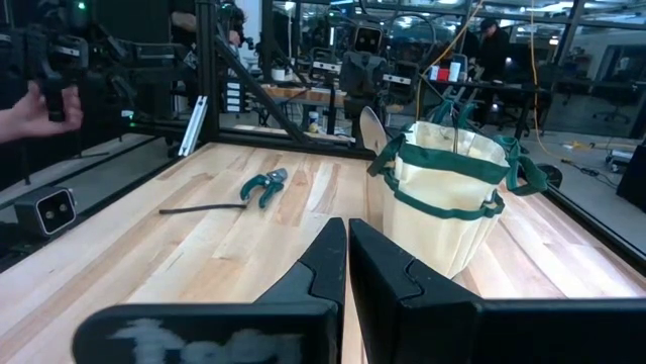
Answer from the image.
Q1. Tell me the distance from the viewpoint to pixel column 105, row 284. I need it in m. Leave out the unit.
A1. 0.3

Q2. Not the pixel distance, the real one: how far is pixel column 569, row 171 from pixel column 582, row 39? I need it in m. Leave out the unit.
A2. 1.9

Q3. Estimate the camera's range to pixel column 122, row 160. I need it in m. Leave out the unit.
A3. 2.8

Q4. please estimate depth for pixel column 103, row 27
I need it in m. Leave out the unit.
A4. 0.7

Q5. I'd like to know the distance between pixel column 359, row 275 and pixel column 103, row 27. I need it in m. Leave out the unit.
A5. 0.9

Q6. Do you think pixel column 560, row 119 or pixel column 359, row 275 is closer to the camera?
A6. pixel column 359, row 275

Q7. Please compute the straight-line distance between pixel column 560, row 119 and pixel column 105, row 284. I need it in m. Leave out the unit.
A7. 5.5

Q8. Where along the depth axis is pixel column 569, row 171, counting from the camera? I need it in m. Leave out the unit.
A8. 3.4

